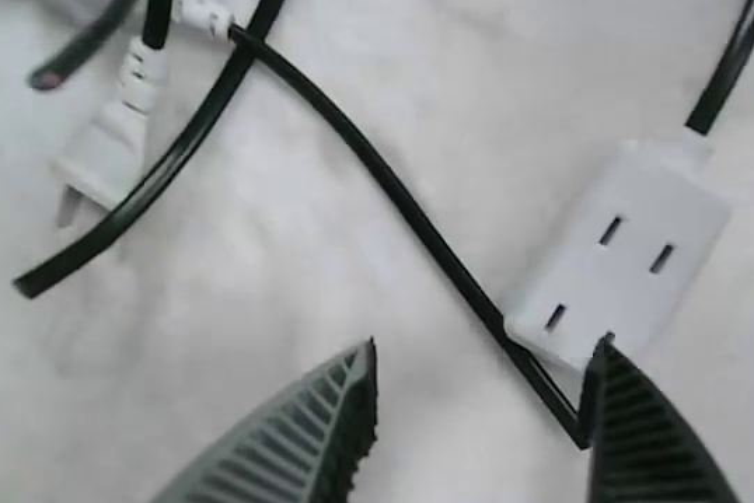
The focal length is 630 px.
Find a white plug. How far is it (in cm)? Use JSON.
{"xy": [103, 160], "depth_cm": 16.2}
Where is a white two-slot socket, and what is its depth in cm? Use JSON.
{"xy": [635, 241], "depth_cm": 15.1}
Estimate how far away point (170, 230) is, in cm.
16.7
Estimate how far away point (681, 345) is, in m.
0.15
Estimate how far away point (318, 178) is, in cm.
16.0
